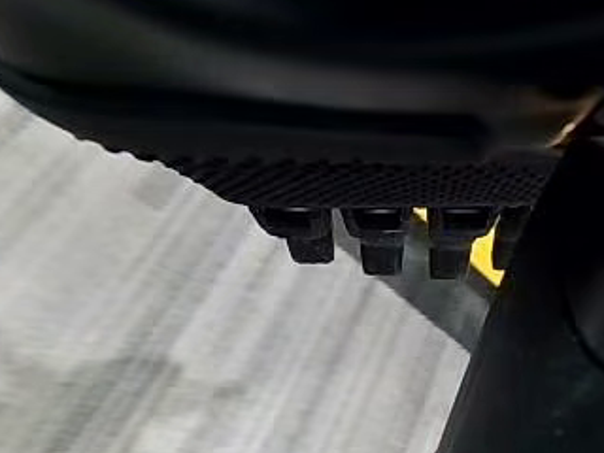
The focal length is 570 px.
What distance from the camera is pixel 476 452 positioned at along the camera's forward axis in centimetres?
6.0

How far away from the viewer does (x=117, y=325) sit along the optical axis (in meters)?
0.58

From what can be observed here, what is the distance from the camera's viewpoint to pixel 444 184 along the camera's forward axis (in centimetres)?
8.4

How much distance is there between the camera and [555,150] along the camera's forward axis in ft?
0.21

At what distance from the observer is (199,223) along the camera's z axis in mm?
643

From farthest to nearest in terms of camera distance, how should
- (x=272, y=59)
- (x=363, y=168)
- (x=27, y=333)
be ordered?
(x=27, y=333) → (x=363, y=168) → (x=272, y=59)

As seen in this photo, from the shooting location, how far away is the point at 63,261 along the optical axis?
58.5 cm

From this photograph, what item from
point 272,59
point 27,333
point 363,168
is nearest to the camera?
point 272,59

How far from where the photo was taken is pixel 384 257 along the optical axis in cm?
16.5

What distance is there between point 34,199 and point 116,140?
22.57 inches

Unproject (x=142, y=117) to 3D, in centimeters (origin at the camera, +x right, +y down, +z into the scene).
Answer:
(-1.6, -1.1, 6.6)

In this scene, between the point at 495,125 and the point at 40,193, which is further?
the point at 40,193

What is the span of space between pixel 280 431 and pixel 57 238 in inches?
11.02

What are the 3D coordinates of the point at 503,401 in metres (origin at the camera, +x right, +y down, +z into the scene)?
(0.021, 0.019, 0.057)

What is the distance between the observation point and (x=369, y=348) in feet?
2.21

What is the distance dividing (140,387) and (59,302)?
4.10 inches

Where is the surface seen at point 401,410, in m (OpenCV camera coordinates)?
(0.116, 0.225, 0.661)

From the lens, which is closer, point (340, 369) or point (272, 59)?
point (272, 59)

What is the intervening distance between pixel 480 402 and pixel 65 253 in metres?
0.58

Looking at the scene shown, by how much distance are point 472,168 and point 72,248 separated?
0.57 m

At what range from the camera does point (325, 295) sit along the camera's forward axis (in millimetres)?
671

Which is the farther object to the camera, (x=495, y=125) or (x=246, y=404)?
(x=246, y=404)

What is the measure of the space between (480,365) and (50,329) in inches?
21.88
